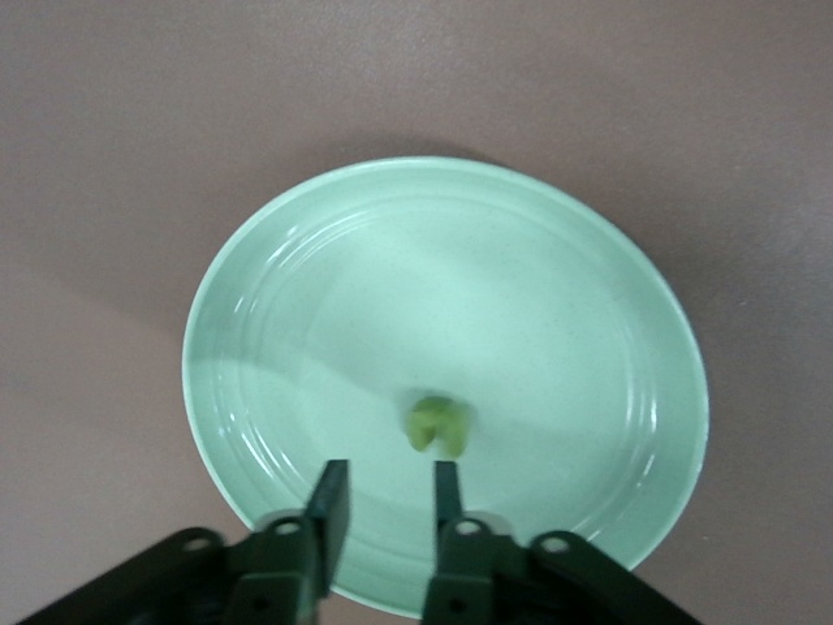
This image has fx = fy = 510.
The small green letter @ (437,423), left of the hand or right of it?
right
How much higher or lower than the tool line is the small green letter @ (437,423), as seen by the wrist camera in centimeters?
up 1.7 cm
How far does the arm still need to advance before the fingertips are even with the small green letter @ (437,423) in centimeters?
3.7 cm
